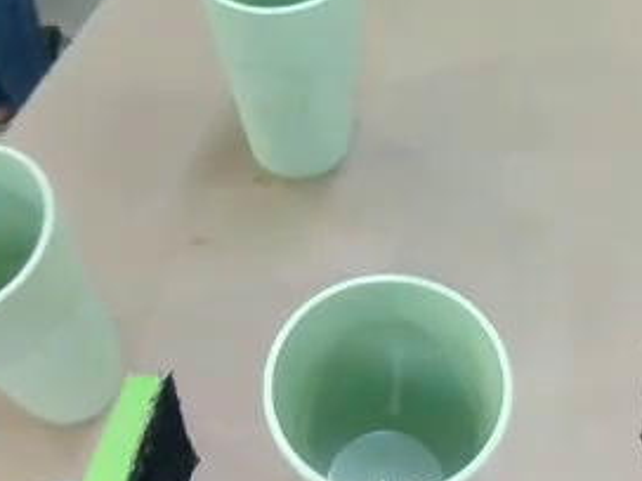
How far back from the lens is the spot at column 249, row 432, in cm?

Approximately 46.0cm.

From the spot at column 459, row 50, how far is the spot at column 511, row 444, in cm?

Close to 28.4cm.

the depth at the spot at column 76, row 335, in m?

The depth is 0.399m.

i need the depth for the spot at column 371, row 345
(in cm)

Somewhere near 35.9cm.

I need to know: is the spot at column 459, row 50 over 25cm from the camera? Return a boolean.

True

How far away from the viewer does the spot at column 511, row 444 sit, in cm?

Approximately 44.8cm.

